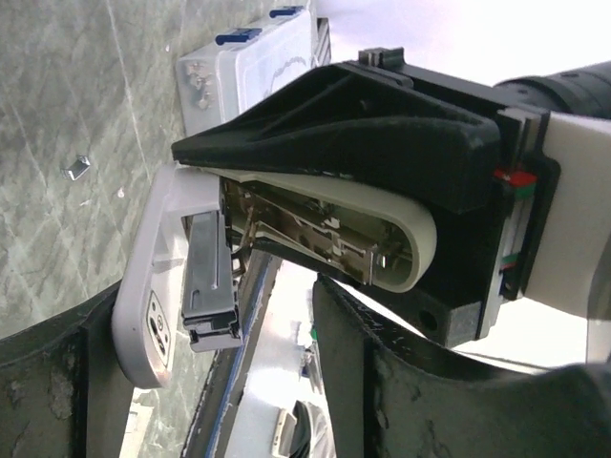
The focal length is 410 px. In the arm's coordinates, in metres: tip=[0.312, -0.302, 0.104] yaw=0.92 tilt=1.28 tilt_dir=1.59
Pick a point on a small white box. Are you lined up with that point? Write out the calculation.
Small white box: at (229, 73)
Spot straight below the gripper: (35, 250)
Gap right in the picture ≈ 0.122 m
Gap up in the picture ≈ 0.086 m
Picture right, in the arm's axes = (cos(yaw), sin(yaw)) = (cos(0.92), sin(0.92)) = (0.606, 0.796)
Picture up, in the arm's axes = (-sin(yaw), cos(yaw)) = (-0.796, 0.606)
Move = gap right · picture right + gap up · picture up = 0.122 · (0.606, 0.796) + 0.086 · (-0.796, 0.606) = (0.005, 0.149) m
Goal = tip + move = (0.312, -0.302) + (0.005, 0.149) = (0.317, -0.153) m
Length of the move = √(0.005² + 0.149²) = 0.149 m
Lined up (within 0.02 m)? 0.149 ≥ 0.02, so no
